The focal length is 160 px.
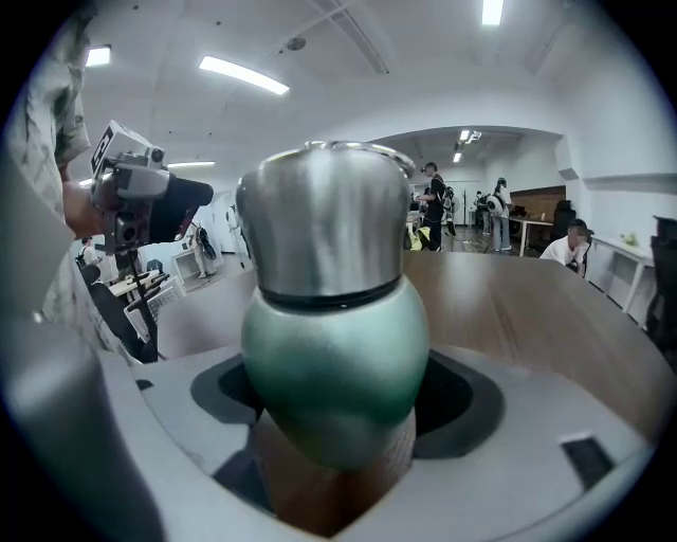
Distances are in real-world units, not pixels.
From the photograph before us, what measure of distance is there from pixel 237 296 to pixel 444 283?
1.733ft

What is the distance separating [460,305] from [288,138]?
4.283 metres

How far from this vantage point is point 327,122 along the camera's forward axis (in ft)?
7.948

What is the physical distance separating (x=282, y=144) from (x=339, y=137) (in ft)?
5.009

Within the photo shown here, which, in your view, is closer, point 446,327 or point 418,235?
point 446,327

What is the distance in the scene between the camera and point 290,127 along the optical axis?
9.084ft

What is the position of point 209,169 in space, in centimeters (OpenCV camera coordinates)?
(-378.7, -282.3, 338.3)

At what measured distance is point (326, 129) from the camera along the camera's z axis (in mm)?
2504

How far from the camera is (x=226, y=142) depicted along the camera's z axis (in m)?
3.344

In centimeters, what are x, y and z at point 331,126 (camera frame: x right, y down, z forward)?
(-19.2, -267.5, 243.4)

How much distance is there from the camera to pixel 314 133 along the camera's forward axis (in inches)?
104.08

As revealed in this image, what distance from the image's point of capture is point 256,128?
3010 mm

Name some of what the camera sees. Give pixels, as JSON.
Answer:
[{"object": "cup", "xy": [333, 317]}, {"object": "lid", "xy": [323, 217]}]

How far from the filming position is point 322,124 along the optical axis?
8.160ft

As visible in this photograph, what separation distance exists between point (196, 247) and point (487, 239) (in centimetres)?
751.3

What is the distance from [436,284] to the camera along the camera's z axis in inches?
13.21

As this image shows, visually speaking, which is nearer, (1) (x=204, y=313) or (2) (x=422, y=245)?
(1) (x=204, y=313)

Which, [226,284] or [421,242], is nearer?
[226,284]
